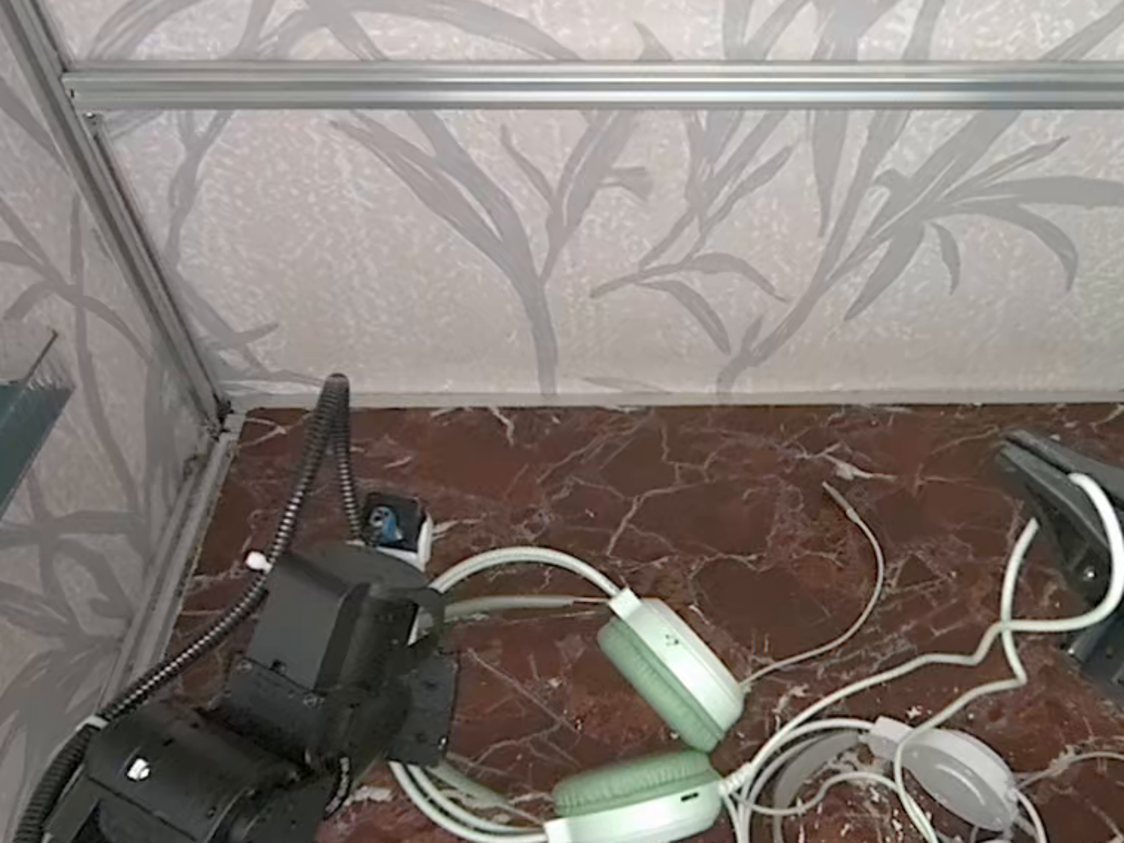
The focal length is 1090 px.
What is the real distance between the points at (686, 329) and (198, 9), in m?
0.55
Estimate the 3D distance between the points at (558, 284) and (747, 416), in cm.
25.6
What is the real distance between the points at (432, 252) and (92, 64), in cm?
33.3
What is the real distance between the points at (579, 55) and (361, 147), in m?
0.23
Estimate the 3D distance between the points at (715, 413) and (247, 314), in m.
0.52
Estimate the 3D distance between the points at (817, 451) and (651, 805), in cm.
63.0
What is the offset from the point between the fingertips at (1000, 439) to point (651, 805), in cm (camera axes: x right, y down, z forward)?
-13.8, 20.0, 22.5
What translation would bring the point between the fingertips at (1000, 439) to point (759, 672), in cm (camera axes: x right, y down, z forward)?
-4.8, 18.4, 60.7
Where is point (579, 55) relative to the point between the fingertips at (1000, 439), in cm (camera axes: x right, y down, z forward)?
-21.1, -36.9, 55.2
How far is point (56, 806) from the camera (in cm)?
43.3
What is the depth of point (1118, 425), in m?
1.22
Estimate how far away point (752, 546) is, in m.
1.11
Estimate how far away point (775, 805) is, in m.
0.88
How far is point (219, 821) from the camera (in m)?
0.42
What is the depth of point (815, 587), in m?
1.08
